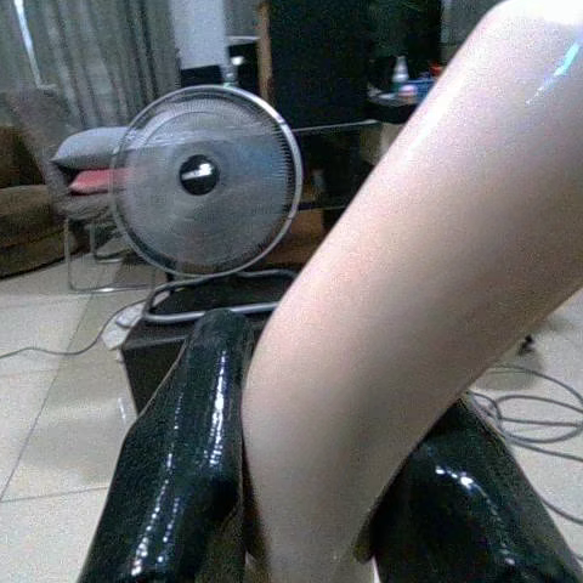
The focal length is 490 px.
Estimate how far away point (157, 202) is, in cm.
106.1
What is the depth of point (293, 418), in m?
0.06
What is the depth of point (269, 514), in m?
0.06
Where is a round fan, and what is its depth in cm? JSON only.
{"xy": [207, 182], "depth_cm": 104.0}
